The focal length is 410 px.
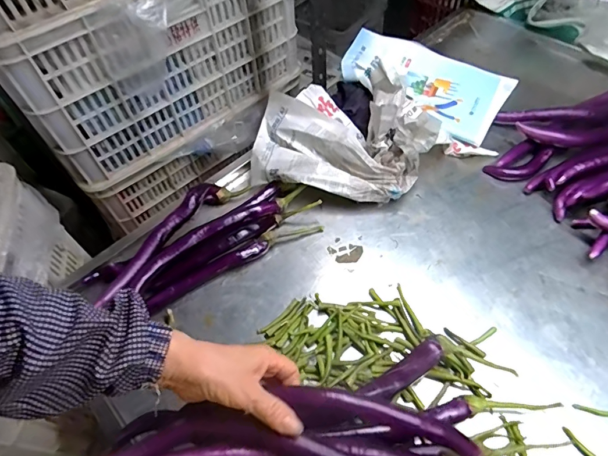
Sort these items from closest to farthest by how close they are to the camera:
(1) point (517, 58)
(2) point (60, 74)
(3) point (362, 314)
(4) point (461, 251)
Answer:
(3) point (362, 314) < (4) point (461, 251) < (2) point (60, 74) < (1) point (517, 58)

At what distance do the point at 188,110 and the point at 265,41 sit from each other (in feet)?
0.79

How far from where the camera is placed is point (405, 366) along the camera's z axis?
48.1 centimetres

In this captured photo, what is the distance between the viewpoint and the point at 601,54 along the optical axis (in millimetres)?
833

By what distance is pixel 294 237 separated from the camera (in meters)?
0.65

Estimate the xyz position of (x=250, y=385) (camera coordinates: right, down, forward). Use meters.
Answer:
(-0.049, 0.145, 0.372)

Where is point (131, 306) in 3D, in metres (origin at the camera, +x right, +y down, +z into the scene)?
(-0.156, 0.071, 0.367)

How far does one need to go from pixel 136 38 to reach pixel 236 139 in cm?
29.8

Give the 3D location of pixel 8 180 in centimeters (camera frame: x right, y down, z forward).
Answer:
(-44.5, -7.2, 61.6)

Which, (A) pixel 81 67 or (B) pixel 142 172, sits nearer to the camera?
(A) pixel 81 67

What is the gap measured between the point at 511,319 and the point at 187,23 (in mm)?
755

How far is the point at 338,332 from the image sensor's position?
535 millimetres

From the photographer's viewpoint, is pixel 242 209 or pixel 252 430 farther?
pixel 242 209

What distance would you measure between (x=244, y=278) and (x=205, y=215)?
0.492 ft

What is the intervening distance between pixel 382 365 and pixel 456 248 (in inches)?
8.83

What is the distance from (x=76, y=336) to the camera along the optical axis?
33.4cm

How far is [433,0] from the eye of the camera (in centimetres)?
107.8

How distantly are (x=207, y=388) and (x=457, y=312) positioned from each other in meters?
0.36

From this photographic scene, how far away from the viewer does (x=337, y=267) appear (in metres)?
0.62

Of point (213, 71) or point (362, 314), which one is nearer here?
point (362, 314)

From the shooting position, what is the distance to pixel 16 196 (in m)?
0.63

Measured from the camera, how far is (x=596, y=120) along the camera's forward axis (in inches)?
27.39

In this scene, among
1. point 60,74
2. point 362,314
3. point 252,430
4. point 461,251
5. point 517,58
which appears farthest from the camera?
point 517,58
